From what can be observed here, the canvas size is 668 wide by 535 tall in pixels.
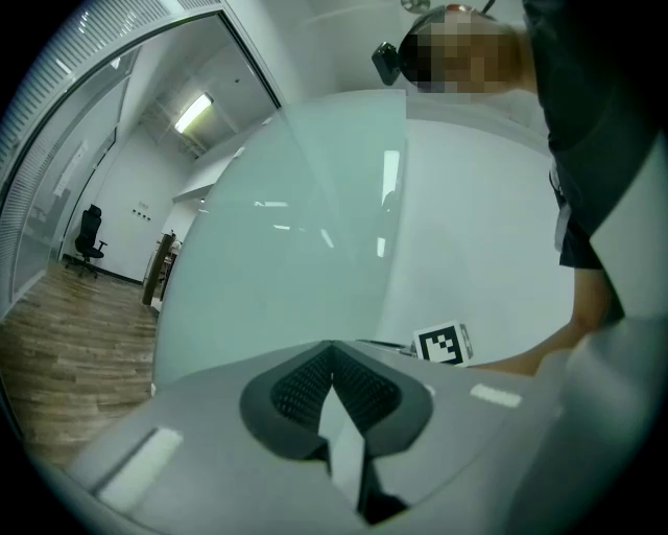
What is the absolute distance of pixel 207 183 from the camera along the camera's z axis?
173.0 centimetres

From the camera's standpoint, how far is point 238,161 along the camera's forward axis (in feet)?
2.170

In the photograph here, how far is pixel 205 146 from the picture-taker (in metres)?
2.309

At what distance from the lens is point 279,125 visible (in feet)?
2.603
